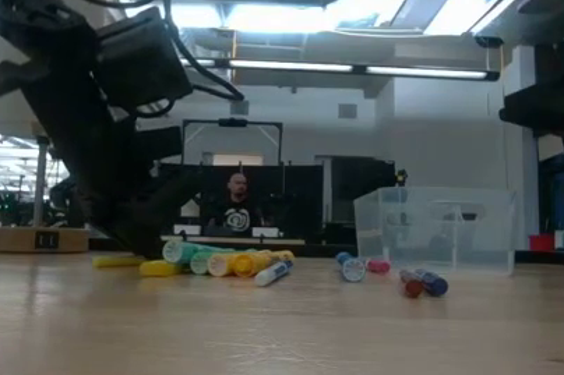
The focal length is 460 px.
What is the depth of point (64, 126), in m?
0.369
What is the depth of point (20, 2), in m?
0.354
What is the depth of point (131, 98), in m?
0.381
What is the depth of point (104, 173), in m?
0.392
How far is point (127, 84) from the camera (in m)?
0.369
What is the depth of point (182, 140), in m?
0.452
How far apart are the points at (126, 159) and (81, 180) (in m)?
0.041
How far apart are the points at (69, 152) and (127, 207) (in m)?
0.068
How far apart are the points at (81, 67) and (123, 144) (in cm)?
7.2
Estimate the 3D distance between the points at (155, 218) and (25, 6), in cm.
19.3
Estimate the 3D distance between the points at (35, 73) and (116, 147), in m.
0.084
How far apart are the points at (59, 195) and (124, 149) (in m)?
0.099
